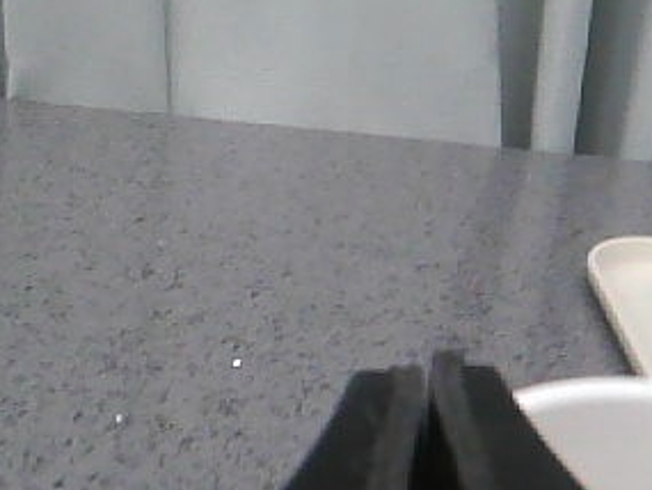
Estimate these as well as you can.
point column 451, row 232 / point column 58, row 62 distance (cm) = 25.2
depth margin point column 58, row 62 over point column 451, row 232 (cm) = 11.8
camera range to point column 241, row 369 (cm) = 37.9
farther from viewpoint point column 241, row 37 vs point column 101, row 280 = point column 241, row 37
